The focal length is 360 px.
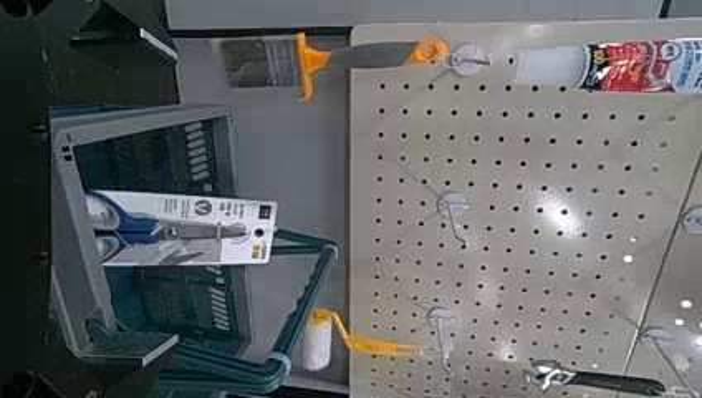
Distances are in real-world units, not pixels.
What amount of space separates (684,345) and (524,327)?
0.665ft

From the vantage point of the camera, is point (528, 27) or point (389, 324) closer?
point (528, 27)

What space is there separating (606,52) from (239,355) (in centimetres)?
49.2

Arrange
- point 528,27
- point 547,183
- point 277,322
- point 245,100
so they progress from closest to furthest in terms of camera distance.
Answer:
point 528,27 → point 547,183 → point 245,100 → point 277,322

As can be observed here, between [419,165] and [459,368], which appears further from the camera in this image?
[459,368]

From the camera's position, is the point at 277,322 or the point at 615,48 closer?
the point at 615,48

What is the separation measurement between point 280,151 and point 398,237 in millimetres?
208

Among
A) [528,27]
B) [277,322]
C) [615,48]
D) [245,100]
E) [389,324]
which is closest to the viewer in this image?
[615,48]

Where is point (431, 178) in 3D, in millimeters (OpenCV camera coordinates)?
(99, -32, 458)

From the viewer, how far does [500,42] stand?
1.301ft

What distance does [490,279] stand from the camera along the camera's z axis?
1.609 ft

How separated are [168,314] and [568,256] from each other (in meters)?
0.525

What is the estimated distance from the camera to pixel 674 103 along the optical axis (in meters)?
0.386

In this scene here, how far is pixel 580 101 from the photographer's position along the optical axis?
0.401 meters

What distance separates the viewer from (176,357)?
0.223m

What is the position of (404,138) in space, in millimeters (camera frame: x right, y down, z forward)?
(64, -81, 449)

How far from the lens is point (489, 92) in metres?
0.413

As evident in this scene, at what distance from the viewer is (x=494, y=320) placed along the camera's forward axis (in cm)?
51.2

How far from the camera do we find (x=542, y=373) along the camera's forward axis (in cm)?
43.7

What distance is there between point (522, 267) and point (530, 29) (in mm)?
292

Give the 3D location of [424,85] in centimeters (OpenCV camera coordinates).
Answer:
(8.4, -13.9, 42.4)

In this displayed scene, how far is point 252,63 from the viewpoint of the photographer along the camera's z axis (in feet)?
1.197

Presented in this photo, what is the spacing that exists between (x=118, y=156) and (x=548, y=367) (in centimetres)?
55.5
